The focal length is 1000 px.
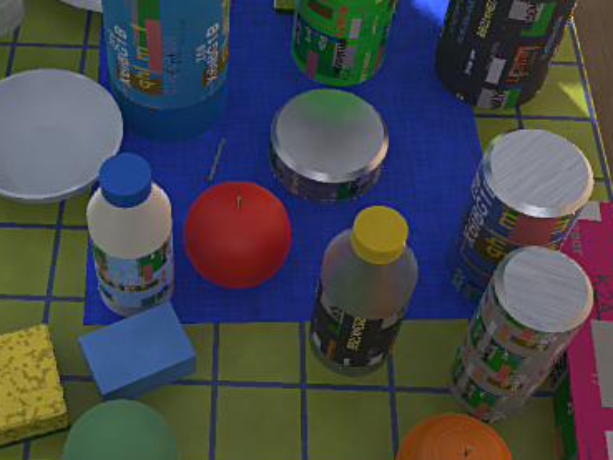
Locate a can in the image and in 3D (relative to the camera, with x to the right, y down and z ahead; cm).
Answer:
(519, 332), at (11.3, 5.4, 54.9)

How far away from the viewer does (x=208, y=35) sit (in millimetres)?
664

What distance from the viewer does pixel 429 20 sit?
0.833 meters

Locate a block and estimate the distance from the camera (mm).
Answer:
(138,354), 624 mm

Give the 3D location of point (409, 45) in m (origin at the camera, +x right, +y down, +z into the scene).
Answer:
(0.083, -0.150, 0.816)

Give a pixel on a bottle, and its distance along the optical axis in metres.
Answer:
[362, 293], 0.573 metres

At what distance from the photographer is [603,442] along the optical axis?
2.007 ft

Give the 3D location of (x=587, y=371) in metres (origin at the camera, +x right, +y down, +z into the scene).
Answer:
(0.171, 0.086, 0.636)

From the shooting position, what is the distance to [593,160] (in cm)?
77.0

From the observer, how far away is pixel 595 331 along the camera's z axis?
651 millimetres

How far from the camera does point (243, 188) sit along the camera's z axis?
2.136 ft

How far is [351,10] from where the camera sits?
2.333ft

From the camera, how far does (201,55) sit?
0.676 m
